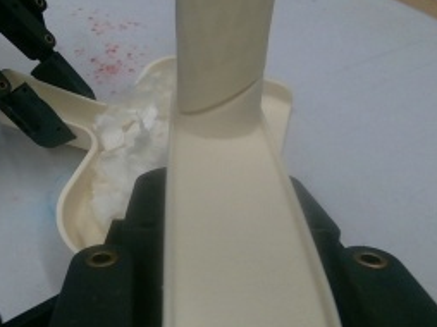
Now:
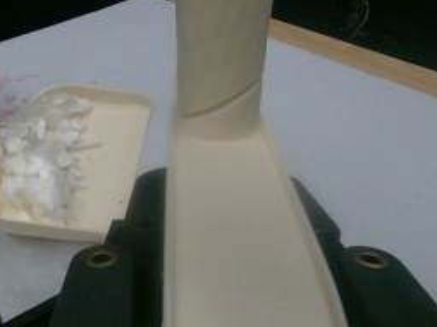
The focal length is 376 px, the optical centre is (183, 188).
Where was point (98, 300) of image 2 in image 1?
on the gripper
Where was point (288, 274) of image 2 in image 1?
moved
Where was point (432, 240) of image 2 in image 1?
out of view
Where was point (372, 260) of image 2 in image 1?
on the gripper
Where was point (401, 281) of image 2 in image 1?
on the gripper
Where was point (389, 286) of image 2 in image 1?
on the gripper
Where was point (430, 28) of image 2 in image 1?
out of view
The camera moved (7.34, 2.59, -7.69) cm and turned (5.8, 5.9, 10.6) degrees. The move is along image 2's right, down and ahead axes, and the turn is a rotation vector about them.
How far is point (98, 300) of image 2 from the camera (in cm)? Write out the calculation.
Same point in image 1: it moves with the camera, so can't triangulate
Depth by eye ≈ 6.2 cm
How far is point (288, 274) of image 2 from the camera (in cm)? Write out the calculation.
Same point in image 1: it moved, so can't triangulate
Depth by eye ≈ 7.1 cm
